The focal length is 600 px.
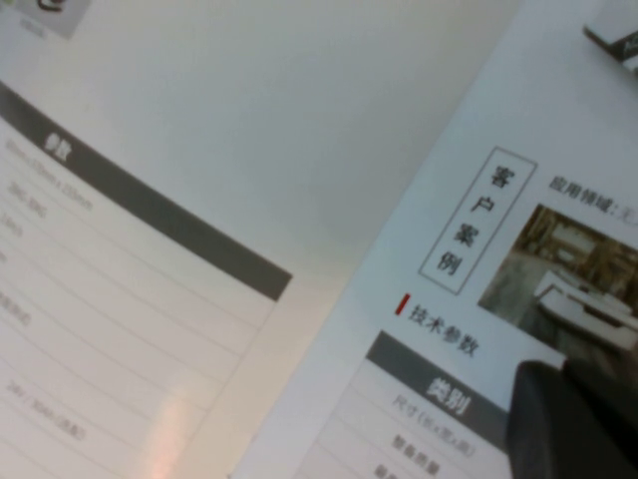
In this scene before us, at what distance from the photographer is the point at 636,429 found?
0.092m

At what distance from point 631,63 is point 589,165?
2.6cm

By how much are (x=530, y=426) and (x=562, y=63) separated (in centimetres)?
9.1

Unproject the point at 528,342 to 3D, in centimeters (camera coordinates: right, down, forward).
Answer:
(4.8, 2.0, 13.7)

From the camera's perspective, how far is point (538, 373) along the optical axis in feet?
0.367

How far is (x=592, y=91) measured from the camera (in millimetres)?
144

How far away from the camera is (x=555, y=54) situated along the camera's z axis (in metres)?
0.149

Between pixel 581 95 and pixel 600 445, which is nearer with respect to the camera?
pixel 600 445

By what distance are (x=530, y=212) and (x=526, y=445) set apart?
58mm

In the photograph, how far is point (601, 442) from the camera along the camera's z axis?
0.088 meters

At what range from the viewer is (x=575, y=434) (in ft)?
0.297

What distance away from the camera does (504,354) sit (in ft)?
0.455

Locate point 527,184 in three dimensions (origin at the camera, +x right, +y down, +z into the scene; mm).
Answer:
(50, -16, 145)

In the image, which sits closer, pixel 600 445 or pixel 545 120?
pixel 600 445

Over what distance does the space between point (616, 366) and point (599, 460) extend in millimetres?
51

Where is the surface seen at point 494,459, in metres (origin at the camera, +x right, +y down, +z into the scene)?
(0.039, 0.045, 0.134)

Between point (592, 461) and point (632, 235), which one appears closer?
point (592, 461)

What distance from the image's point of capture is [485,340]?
0.462 ft

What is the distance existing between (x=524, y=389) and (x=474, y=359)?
0.103 feet

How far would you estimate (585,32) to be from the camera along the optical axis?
5.81 inches
